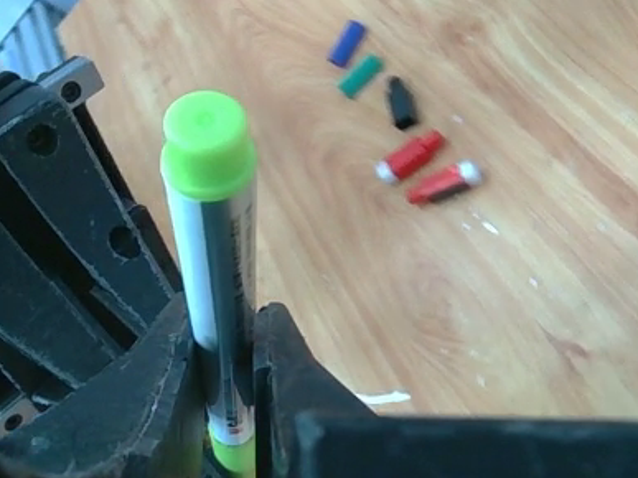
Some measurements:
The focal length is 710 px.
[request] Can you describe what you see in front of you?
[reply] My black gripper is holding a white marker with bright green ends upright. Behind it is a light wooden surface with several small blue, green, black and red pieces lying on it, along with a few white marks or scraps.
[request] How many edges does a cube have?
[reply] A cube has twelve edges.
[request] Find the real distance, not the image one, between the point at [549, 376] and the barrel at [216, 267]. Use a full sentence.
[reply] The distance separating the point at [549, 376] and the barrel at [216, 267] is roughly 27.4 cm.
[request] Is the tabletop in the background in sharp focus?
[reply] No, it's somewhat blurry
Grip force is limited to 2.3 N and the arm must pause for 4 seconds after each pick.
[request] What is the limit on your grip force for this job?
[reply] 2.3 N
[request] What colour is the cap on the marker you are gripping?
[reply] Bright green
